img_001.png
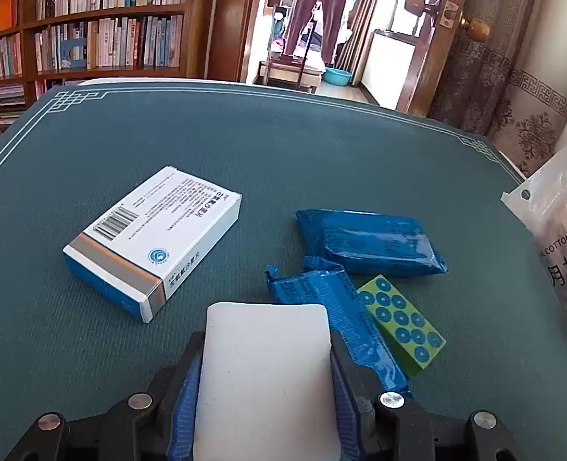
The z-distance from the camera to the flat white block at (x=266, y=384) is 9.3 centimeters.
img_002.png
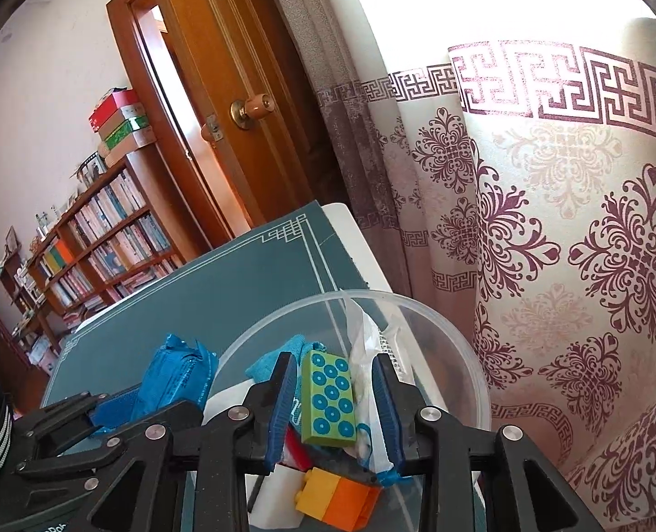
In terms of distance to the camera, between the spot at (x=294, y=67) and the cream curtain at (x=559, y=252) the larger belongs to the spot at (x=294, y=67).
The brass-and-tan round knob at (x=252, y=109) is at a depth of 47.5 centimeters.
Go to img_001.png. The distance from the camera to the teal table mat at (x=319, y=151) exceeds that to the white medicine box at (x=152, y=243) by 15.5 centimeters.
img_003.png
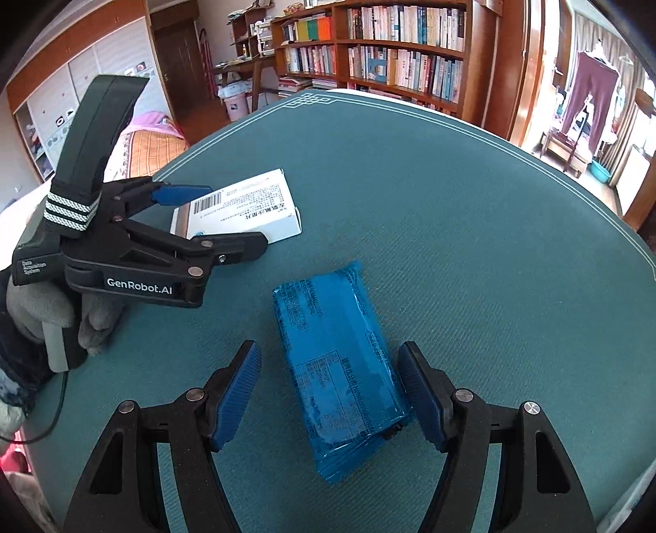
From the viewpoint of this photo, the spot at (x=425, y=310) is 13.2 centimeters away.
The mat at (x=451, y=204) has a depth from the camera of 17.5 centimeters.
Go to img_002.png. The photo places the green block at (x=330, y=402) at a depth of 14.8 centimeters.
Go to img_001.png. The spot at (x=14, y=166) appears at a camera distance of 22.1 centimeters.
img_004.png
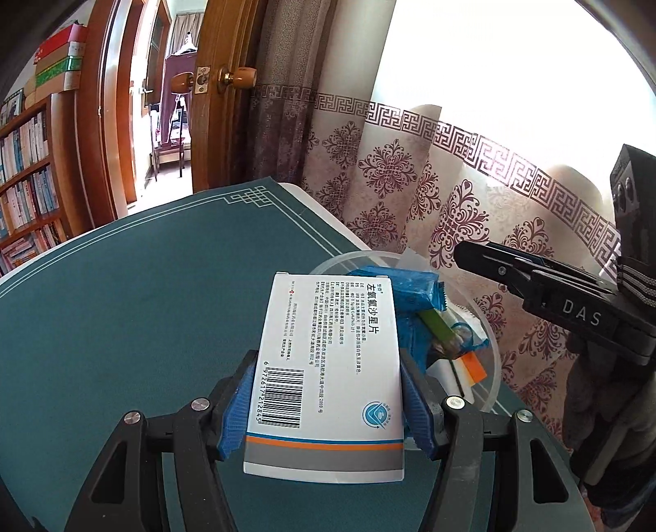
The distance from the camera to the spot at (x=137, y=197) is 176.9 centimeters.
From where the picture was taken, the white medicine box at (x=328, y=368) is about 10.1 centimeters away.
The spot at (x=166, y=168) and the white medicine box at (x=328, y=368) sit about 337.5 centimeters from each other.
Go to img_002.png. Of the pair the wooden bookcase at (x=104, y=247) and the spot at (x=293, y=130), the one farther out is the wooden bookcase at (x=104, y=247).
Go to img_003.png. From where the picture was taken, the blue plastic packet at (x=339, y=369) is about 10.1 centimeters away.
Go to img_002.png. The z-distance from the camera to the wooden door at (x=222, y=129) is 46.8 centimeters.
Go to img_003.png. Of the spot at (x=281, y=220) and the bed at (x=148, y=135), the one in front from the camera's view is the spot at (x=281, y=220).
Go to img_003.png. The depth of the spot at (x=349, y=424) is 8.7 centimeters.
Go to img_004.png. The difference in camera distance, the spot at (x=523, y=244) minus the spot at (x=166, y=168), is -205.2 centimeters.
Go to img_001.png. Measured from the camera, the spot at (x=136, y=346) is 14.0 centimeters away.
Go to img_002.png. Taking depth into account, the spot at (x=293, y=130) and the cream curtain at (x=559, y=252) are 69.7 centimeters apart.
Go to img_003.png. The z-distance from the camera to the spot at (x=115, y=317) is 14.3 centimeters.
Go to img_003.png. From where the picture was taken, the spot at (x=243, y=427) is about 10.5 centimeters away.
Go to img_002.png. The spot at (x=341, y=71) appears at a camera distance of 59.1 centimeters.
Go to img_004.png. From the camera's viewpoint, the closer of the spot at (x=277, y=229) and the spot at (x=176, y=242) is the spot at (x=176, y=242).
